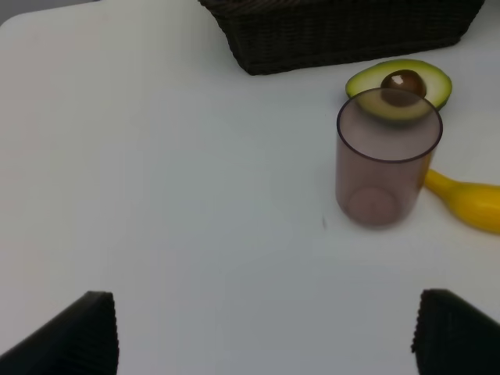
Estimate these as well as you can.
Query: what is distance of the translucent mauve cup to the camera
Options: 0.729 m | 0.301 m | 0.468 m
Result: 0.301 m
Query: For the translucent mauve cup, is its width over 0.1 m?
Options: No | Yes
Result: No
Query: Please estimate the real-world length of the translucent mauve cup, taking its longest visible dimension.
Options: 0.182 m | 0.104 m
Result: 0.104 m
